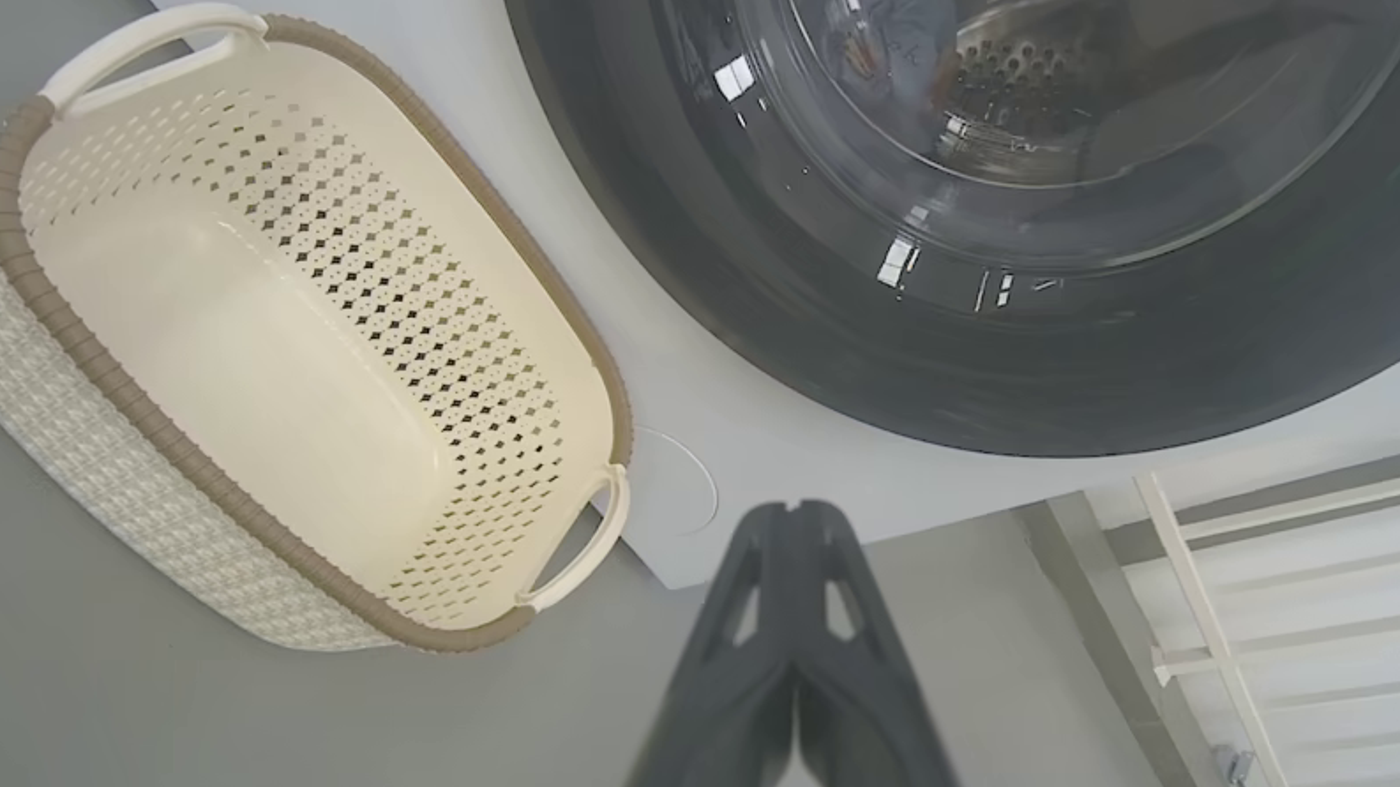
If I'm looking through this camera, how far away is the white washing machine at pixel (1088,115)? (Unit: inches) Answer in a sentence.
The distance from the camera to the white washing machine at pixel (1088,115) is 17.0 in.

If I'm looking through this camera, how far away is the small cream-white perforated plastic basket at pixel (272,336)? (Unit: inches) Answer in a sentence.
The distance from the camera to the small cream-white perforated plastic basket at pixel (272,336) is 19.3 in.

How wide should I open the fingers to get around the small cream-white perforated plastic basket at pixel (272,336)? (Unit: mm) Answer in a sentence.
The small cream-white perforated plastic basket at pixel (272,336) is roughly 281 mm across.

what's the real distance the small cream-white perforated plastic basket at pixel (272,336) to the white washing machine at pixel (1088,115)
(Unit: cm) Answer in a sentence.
The actual distance between the small cream-white perforated plastic basket at pixel (272,336) and the white washing machine at pixel (1088,115) is close to 46.2 cm.

